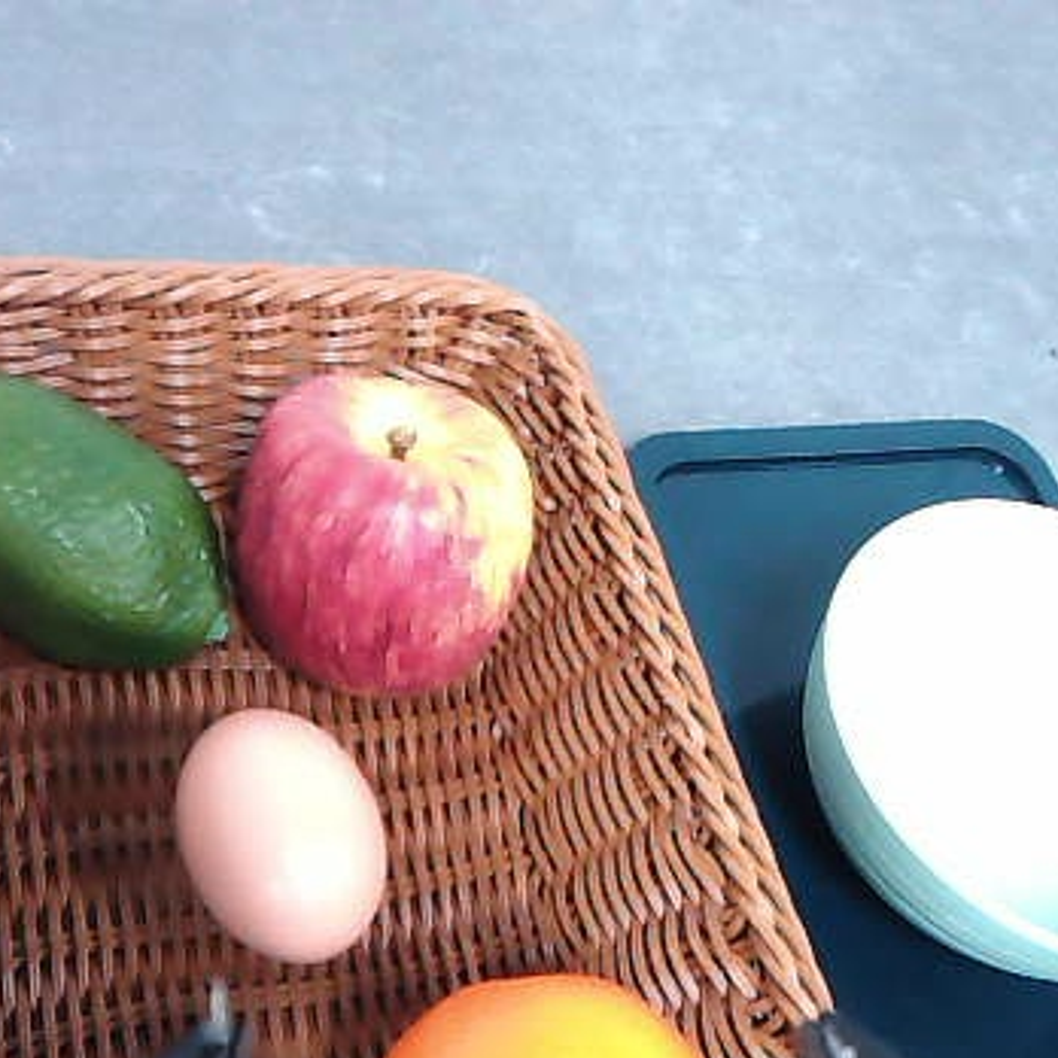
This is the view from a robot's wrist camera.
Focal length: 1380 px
(1) the pale egg, width
In inches, please. Roughly is fine.
Solution: 2 in
